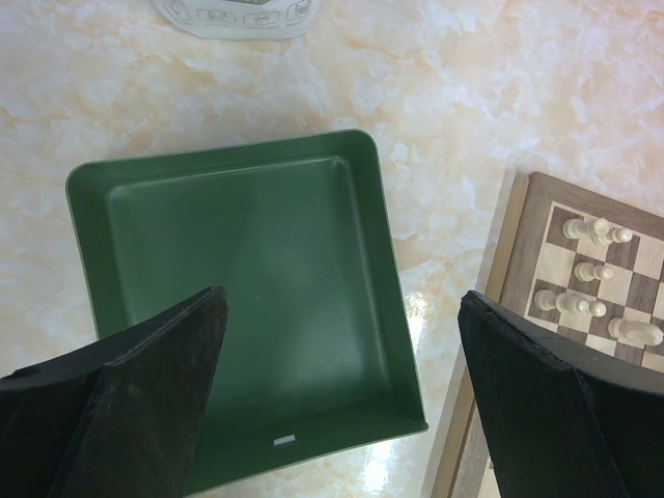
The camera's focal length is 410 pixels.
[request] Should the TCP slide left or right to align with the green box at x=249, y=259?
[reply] Left
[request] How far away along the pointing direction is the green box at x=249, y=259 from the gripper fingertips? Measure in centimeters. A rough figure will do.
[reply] 10 cm
